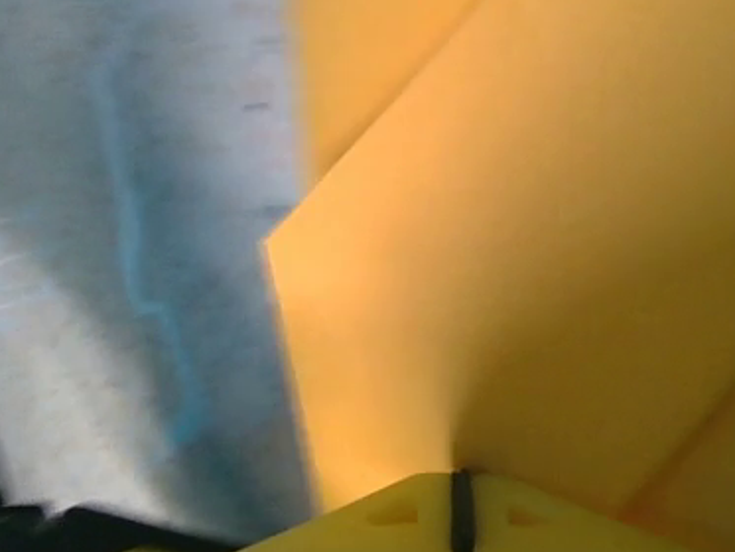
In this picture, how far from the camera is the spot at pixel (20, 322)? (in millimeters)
275 millimeters

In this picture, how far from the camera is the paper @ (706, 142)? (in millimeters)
60 millimeters

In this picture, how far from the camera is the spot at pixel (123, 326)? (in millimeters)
192 millimeters

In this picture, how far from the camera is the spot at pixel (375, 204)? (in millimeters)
97 millimeters

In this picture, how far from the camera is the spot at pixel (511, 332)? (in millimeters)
82 millimeters

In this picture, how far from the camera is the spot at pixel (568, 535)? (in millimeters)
73 millimeters

